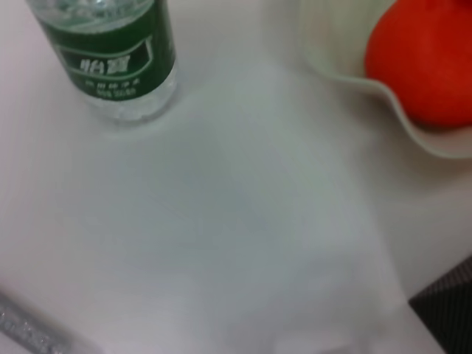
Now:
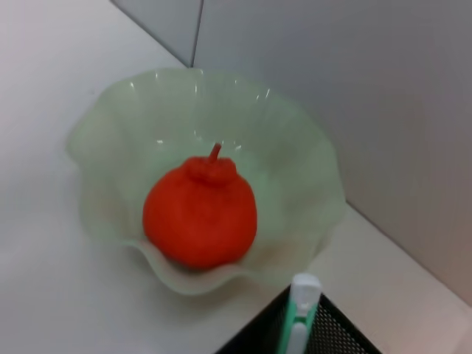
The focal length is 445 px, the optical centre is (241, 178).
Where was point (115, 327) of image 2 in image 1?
[328, 187]
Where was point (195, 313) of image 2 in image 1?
[424, 181]
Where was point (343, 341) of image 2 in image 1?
out of view
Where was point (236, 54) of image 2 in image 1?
out of view
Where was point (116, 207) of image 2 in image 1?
[328, 42]
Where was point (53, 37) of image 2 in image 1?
out of view
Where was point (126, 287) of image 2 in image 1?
[338, 142]
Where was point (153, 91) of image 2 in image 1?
out of view
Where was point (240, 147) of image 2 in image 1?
out of view
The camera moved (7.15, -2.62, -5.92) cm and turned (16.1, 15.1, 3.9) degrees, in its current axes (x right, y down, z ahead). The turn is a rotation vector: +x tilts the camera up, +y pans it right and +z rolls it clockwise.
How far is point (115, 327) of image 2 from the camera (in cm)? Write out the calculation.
Match in image 1: (328, 187)
Lens distortion: small
With the camera's turn undone = (328, 187) rotated by (-16.1, -15.1, -3.9) degrees = (215, 313)
Shift in x = 215 - 115 = 100 px
Pixels from centre = 215 - 241 = -26 px
Depth = (focal length * move right - pixels from centre * move ahead) / shift = (445 * 7.15 - (-26) * (-5.92)) / 100 = (3181.75 - 153.92) / 100 = 3027.83 / 100 = 30.3 cm
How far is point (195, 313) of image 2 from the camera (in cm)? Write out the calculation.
Match in image 1: (424, 181)
Lens distortion: small
With the camera's turn undone = (424, 181) rotated by (-16.1, -15.1, -3.9) degrees = (305, 297)
Shift in x = 305 - 195 = 110 px
Pixels from centre = 305 - 241 = 64 px
Depth = (focal length * move right - pixels from centre * move ahead) / shift = (445 * 7.15 - 64 * (-5.92)) / 110 = (3181.75 - (-378.88)) / 110 = 3560.63 / 110 = 32.4 cm
